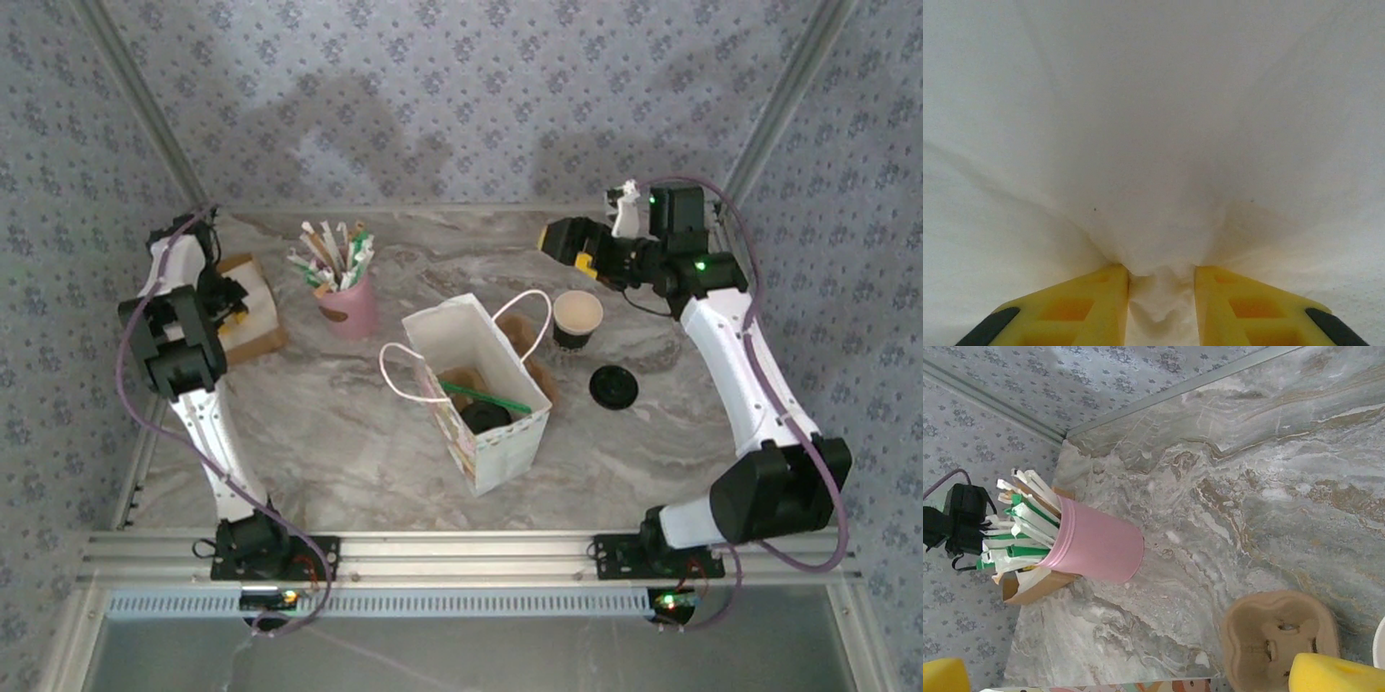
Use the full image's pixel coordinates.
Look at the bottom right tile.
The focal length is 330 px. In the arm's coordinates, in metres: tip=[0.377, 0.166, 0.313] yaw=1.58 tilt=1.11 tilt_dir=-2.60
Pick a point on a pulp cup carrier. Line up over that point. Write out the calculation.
Pulp cup carrier: at (1275, 639)
Spot straight below the gripper: (1374, 686)
Error right in the image ≈ -0.072 m
Error up in the image ≈ 0.048 m
Image right, in the arm's axes = (cos(yaw), sin(yaw)) = (cos(1.58), sin(1.58)) = (-0.009, 1.000)
Image up, in the arm's axes = (-sin(yaw), cos(yaw)) = (-1.000, -0.009)
Move = error right × image right + error up × image up = -0.072 × (-0.009, 1.000) + 0.048 × (-1.000, -0.009) = (-0.047, -0.072) m
New position = tip + move = (0.377, 0.166) + (-0.047, -0.072) = (0.330, 0.094) m
Distance to move = √((-0.047)² + (-0.072)²) = 0.086 m
Lined up before moving (within 0.02 m)? 0.086 ≥ 0.02, so no
